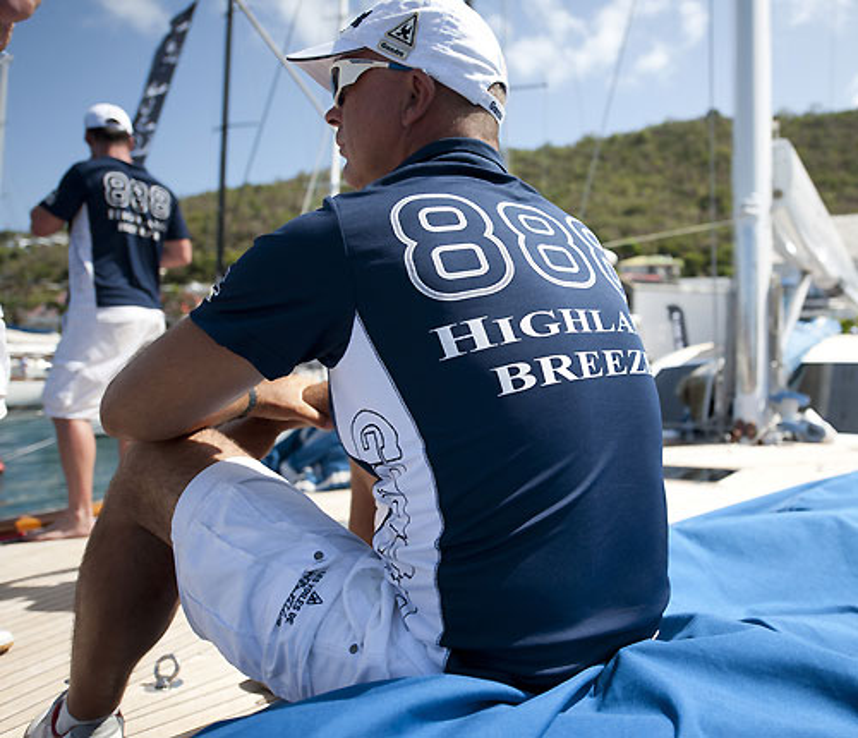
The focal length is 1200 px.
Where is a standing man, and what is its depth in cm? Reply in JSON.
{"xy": [105, 289], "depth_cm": 438.7}
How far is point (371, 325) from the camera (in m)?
1.909
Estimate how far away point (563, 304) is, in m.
1.955
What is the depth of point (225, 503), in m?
2.070
